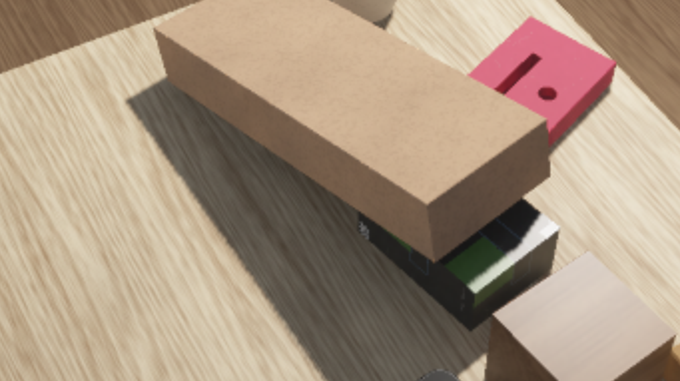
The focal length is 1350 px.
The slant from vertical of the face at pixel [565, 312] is 90°.
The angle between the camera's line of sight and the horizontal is 51°.
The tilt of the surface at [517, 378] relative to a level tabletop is 90°.
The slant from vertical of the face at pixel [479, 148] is 78°.
